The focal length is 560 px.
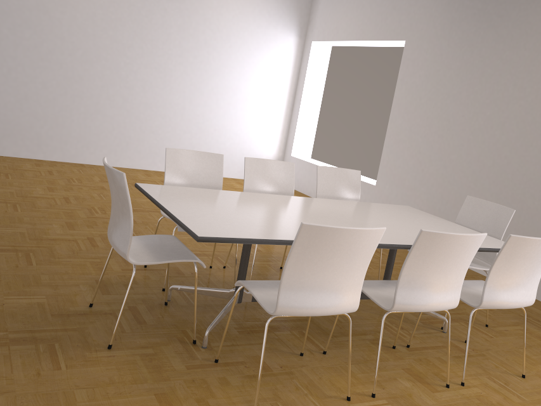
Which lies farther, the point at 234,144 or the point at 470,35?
the point at 234,144

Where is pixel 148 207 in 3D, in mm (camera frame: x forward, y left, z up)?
(6285, 1359, -45)

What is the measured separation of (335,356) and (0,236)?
2789 millimetres

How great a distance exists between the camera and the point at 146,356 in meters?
2.97

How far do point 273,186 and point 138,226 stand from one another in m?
1.54

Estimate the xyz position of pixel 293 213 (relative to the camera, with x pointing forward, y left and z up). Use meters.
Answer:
(3.67, -0.15, -0.07)

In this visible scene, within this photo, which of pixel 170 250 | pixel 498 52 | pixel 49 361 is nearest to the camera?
pixel 49 361

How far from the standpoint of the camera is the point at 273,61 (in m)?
9.21

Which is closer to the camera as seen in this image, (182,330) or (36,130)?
(182,330)

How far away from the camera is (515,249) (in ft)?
10.4

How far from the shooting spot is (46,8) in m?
7.50

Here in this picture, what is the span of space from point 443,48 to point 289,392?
5.08 m

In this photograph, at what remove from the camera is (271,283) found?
2972 millimetres

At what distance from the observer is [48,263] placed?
13.2 ft

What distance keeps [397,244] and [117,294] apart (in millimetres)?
1830

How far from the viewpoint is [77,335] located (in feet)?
10.1

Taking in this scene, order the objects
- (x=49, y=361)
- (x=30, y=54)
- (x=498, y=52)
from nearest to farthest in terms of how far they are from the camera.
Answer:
(x=49, y=361) < (x=498, y=52) < (x=30, y=54)

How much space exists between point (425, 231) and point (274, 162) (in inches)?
82.1

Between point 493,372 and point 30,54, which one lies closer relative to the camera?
point 493,372

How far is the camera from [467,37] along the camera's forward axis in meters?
6.31

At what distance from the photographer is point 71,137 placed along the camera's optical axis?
8.07 m

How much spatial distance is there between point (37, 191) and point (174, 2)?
3.75m

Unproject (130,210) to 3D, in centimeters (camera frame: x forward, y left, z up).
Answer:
(288, 72, -4)
